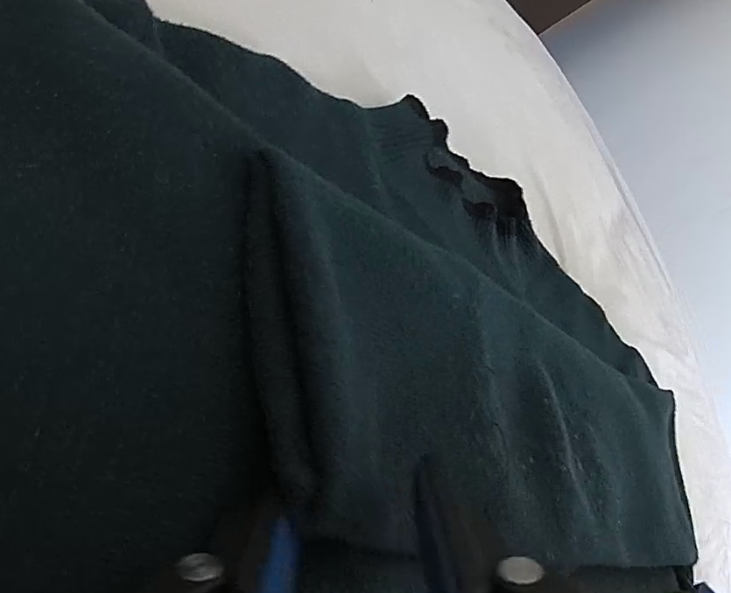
(1) Is the separation between point [431, 152] and the camera under 4.5 inches? Return a boolean.
Solution: false
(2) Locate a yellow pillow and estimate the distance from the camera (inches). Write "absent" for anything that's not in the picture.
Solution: absent
(3) What distance separates point [654, 137] from the dark green knit sweater at [47, 292]? Write "absent" for anything that's not in the picture.
Solution: The dark green knit sweater at [47, 292] lies at a distance from point [654, 137] of about 71.5 inches.
(4) Quick one: depth of point [108, 519]?
Solution: The z-distance from the camera to point [108, 519] is 3.4 inches.
